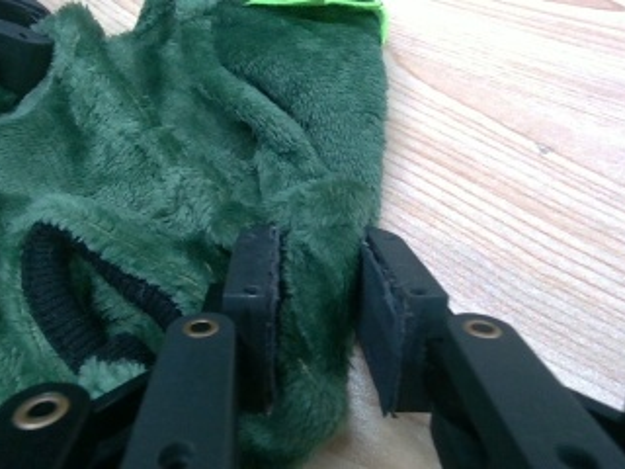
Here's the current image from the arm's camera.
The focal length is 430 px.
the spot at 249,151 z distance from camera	0.117 m.
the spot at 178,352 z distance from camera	0.061 m.
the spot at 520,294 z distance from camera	0.111 m.
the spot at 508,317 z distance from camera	0.108 m.
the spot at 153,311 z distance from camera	0.088 m.
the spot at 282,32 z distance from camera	0.130 m.
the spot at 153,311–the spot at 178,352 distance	0.030 m.
